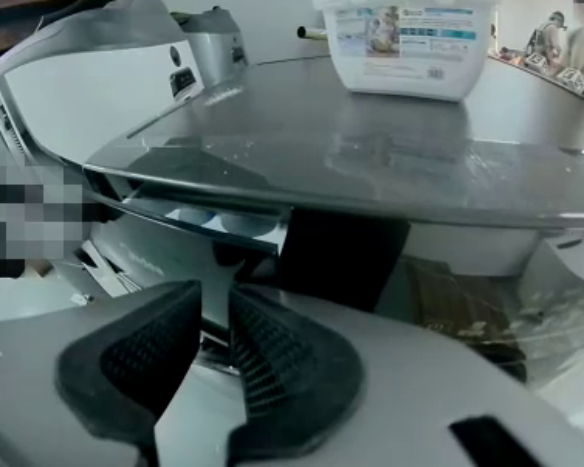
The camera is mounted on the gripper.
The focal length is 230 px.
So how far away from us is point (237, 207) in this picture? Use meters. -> 0.123 m.
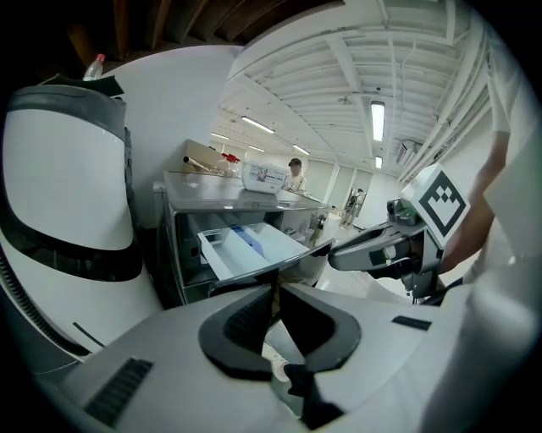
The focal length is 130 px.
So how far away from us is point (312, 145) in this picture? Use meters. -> 4.305 m.
